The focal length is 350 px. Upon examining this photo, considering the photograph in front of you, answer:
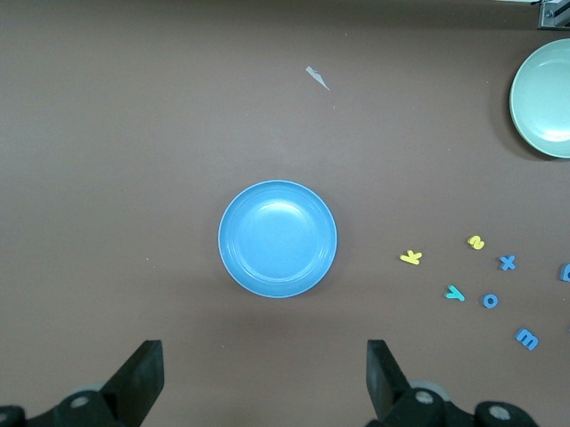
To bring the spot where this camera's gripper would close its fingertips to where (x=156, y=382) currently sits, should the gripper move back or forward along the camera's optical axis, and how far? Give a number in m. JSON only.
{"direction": "back", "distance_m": 0.022}

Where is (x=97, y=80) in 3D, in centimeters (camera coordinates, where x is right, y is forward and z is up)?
(-32.7, 58.7, 23.5)

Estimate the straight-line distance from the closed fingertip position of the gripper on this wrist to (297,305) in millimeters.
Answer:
451

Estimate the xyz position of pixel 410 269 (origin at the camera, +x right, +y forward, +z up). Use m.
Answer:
(0.215, 0.605, -0.093)

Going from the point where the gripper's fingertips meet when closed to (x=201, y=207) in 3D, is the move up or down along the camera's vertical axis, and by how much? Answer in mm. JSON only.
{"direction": "up", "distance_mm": 79}

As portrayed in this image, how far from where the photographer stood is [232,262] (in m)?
0.58

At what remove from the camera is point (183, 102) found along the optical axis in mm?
590

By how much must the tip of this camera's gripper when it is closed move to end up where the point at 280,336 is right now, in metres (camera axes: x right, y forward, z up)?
(-0.002, 0.442, -0.148)

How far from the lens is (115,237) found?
59.7 cm

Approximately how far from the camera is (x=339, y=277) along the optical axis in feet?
1.98

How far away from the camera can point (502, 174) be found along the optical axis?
60.1cm

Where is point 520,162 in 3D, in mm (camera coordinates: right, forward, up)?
(408, 600, 97)

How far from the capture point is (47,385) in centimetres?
60.5

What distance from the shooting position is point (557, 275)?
23.93 inches

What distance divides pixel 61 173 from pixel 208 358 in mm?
413

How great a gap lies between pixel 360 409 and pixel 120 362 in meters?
0.43

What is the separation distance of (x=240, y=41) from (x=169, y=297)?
46.0cm

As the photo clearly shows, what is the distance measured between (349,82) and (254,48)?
6.82 inches

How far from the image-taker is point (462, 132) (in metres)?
0.60

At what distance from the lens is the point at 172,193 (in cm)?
59.5

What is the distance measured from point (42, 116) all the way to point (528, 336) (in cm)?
93.5

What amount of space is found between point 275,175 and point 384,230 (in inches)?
8.35
